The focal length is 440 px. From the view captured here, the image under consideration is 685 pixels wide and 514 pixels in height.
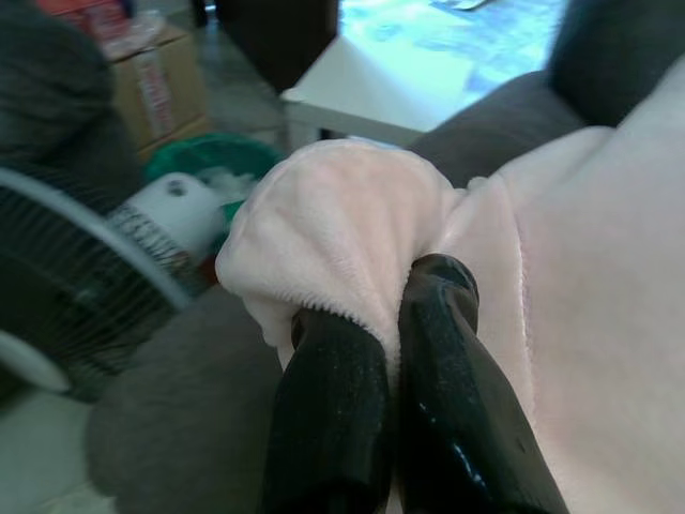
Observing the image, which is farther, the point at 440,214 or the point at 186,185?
the point at 186,185

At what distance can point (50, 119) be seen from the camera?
1.593ft

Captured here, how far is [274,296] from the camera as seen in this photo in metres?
0.075

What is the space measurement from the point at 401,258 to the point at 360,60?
0.956 metres

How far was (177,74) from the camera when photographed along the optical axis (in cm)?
86.3

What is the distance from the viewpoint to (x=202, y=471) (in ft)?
0.749

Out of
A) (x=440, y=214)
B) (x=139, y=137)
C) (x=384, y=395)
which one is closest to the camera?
(x=384, y=395)

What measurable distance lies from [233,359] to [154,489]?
7.8 centimetres

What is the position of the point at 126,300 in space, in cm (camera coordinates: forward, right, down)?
(40.4, -20.5, 4.5)

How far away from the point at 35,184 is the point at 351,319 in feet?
1.188

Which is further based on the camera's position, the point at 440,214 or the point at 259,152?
the point at 259,152

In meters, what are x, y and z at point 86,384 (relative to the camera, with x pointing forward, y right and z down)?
(0.411, -0.248, 0.127)

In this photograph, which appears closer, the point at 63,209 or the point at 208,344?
the point at 208,344

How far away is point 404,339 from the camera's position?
6.5 cm

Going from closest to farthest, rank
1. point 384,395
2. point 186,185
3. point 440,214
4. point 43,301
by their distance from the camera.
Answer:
point 384,395, point 440,214, point 43,301, point 186,185

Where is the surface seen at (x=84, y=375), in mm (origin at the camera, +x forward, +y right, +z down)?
(409, -249, 118)

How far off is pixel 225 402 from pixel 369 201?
0.199m

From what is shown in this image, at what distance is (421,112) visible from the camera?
0.834 m

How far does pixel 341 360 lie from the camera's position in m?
0.060

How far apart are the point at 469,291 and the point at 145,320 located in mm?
390

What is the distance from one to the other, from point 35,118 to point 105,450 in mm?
398

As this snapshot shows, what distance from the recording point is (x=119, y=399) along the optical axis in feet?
0.862

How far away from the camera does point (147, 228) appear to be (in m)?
0.453
